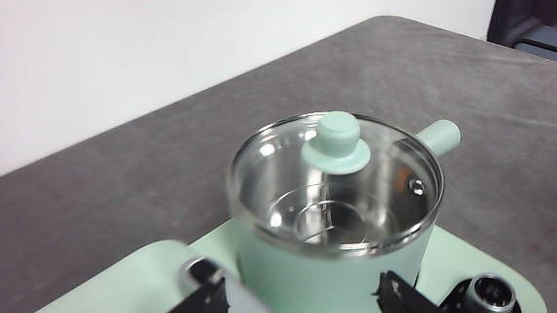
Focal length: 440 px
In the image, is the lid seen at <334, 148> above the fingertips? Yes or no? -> yes
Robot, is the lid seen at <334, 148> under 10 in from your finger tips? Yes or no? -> yes
